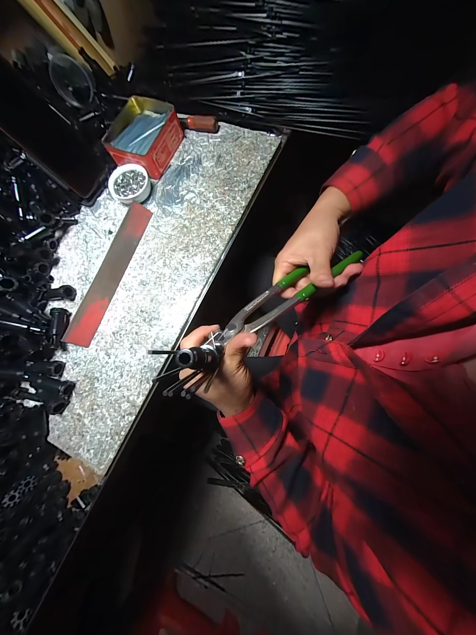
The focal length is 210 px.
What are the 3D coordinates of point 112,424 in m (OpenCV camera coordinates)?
(-0.187, 0.159, 0.313)

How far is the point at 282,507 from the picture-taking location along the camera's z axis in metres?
0.241

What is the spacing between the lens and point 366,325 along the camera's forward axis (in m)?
0.228

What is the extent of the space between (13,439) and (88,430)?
10.6 cm

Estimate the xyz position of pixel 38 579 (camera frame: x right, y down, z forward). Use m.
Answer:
(-0.274, 0.359, 0.289)

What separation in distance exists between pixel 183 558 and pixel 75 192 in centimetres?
144.1

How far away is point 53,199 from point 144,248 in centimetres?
19.2

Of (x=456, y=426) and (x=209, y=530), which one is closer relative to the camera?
(x=456, y=426)

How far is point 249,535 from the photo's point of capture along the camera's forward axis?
0.942 metres

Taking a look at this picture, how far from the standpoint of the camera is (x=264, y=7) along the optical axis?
0.357m

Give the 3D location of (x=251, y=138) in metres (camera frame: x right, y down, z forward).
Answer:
(0.026, -0.346, 0.406)

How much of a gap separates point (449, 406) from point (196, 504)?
1.230m

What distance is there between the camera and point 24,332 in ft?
1.043

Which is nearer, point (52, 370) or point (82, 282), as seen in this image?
point (52, 370)

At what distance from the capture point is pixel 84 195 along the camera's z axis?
387mm

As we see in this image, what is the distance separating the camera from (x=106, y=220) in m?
0.398

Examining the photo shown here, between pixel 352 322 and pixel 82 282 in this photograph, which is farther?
pixel 82 282

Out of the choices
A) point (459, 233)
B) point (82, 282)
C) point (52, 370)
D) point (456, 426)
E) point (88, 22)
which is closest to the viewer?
point (456, 426)

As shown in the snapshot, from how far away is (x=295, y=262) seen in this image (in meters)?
0.246

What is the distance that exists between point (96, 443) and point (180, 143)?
55.2cm

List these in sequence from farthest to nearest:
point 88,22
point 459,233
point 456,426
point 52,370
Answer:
point 88,22 > point 52,370 > point 459,233 > point 456,426

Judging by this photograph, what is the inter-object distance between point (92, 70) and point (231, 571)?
5.659 ft

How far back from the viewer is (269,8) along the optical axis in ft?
1.166
